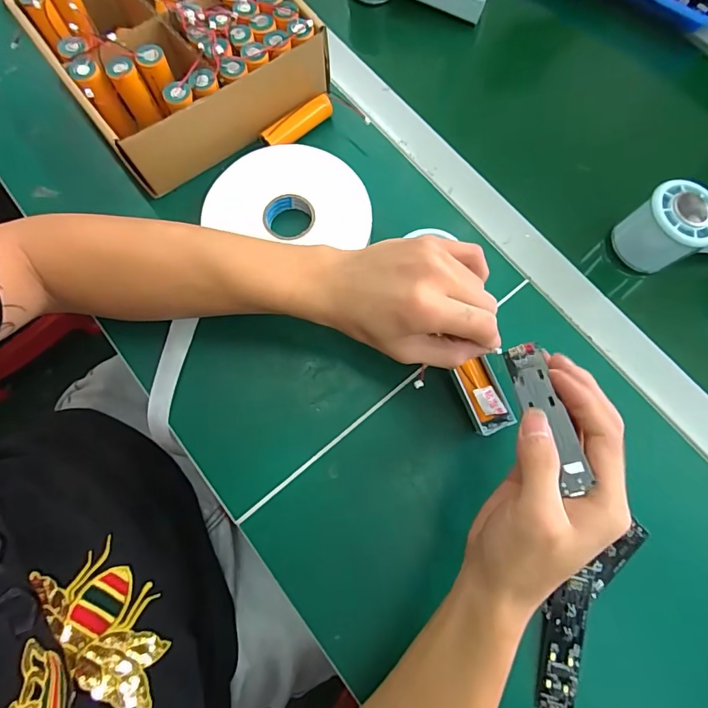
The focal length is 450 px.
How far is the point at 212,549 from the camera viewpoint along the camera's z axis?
0.411 m

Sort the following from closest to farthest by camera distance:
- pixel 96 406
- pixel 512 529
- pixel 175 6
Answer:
pixel 512 529 → pixel 175 6 → pixel 96 406

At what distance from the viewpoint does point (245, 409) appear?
0.350 meters

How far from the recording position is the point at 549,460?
23.5 cm

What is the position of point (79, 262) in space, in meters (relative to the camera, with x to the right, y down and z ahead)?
(-0.179, -0.061, 0.296)

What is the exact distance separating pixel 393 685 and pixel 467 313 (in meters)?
0.226

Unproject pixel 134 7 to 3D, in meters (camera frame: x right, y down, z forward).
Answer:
(-0.181, -0.287, 0.356)

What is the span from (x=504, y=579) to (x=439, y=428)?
0.393 ft

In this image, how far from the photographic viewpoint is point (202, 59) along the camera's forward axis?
34.0cm

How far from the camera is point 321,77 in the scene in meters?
0.374

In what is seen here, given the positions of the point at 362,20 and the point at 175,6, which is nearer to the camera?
the point at 175,6

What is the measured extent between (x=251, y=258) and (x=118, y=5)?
27.3 centimetres

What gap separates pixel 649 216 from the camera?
33.9cm

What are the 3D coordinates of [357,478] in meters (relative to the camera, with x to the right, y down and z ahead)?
(0.003, 0.091, 0.340)

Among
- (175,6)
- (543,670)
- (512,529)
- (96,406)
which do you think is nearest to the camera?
(512,529)

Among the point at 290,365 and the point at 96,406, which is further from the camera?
the point at 96,406

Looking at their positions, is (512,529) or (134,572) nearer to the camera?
(512,529)

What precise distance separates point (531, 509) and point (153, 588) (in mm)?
272

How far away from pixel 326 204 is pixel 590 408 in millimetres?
250

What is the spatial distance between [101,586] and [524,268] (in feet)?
1.296

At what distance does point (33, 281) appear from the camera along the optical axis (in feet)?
0.969

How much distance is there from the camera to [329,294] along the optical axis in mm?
278

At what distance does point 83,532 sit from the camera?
1.120ft
